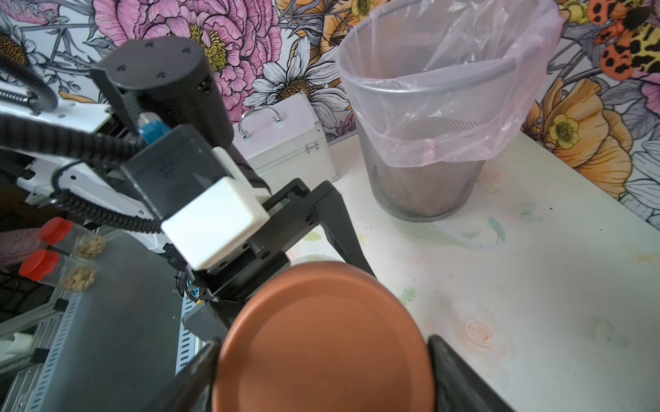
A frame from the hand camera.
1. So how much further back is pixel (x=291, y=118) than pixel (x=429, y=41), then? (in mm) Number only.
120
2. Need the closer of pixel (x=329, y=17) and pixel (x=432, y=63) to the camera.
pixel (x=432, y=63)
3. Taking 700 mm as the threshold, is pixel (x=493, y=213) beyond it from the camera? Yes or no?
No
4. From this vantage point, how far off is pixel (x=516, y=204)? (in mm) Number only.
448
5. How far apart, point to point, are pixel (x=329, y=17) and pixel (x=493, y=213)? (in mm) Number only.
531
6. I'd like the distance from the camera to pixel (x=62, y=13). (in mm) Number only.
418
